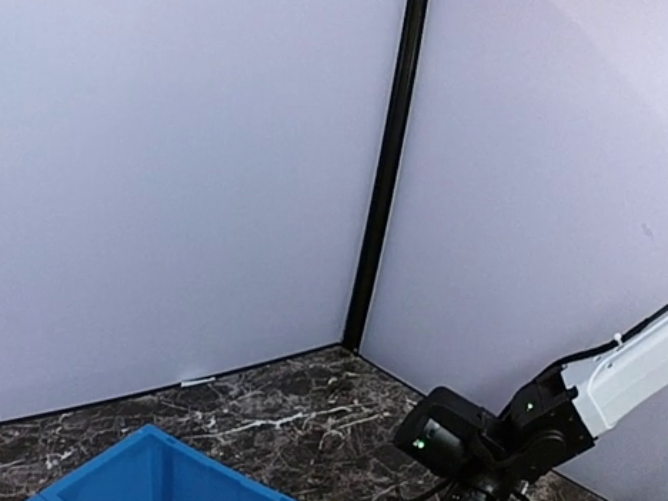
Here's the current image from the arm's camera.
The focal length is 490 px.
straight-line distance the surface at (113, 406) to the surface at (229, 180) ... 38.0 centimetres
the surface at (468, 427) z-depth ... 39.6 centimetres
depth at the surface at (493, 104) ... 79.7 centimetres
